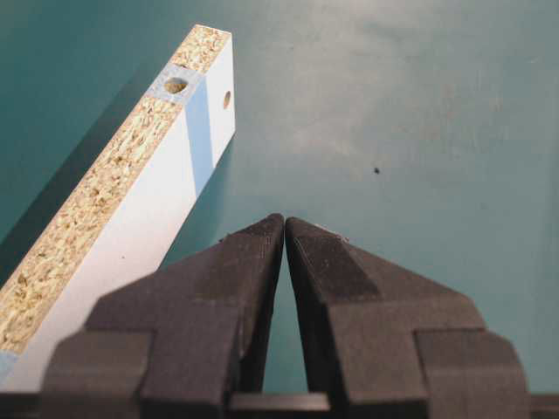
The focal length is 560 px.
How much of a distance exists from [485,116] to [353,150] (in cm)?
6.5

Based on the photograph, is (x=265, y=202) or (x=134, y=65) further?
(x=134, y=65)

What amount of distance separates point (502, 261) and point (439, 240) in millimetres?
24

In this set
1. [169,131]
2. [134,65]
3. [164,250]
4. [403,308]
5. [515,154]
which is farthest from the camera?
[134,65]

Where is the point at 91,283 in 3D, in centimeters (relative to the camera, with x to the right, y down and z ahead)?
(-5.1, 2.2, 15.8)

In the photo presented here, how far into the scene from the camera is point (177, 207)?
20.7cm

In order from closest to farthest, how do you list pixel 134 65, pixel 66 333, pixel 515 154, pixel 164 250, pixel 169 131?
pixel 66 333 < pixel 169 131 < pixel 164 250 < pixel 515 154 < pixel 134 65

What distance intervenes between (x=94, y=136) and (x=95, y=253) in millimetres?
98

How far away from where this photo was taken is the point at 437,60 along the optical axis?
0.889 feet

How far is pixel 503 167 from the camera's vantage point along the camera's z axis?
233mm

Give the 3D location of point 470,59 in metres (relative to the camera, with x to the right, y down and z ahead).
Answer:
(0.098, -0.072, 0.272)

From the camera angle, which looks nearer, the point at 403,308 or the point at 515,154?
the point at 403,308

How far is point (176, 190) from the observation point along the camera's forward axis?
20.0 cm

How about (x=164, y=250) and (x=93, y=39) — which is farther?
(x=93, y=39)

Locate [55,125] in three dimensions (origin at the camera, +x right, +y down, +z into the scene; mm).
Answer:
(-94, -35, 242)

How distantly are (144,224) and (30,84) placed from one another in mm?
119

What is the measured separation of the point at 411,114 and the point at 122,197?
144mm

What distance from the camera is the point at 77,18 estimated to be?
28.3 cm

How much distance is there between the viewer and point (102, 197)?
16.2cm

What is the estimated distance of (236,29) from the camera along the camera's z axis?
28.1cm

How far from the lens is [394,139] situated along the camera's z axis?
0.791ft

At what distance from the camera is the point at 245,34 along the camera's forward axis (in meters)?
0.279

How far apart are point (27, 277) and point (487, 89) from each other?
0.704ft
